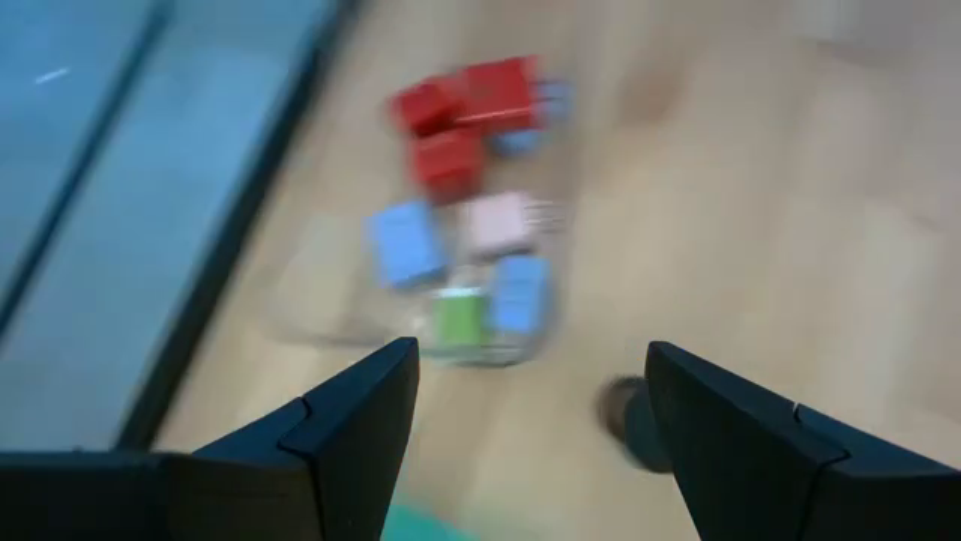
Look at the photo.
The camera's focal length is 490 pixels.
Input: How far apart sideways are the gripper tips and the red plug at x=425, y=104, and in what direction?
Output: 0.052 metres to the left.
Input: The red block at x=448, y=152 - right of the hand or not? Answer yes or no.
Output: No
Input: gripper cam: up or down to line up with the red plug at x=425, y=104?
Output: Up, in the image.
Input: If the jaws kept going straight ahead, would they pass within 0.04 metres of the blue block at x=406, y=235? Answer yes or no.
Output: No
Input: Forward gap along the tool axis between gripper tips and the blue block at x=406, y=235?
Output: Estimated 0.242 metres.
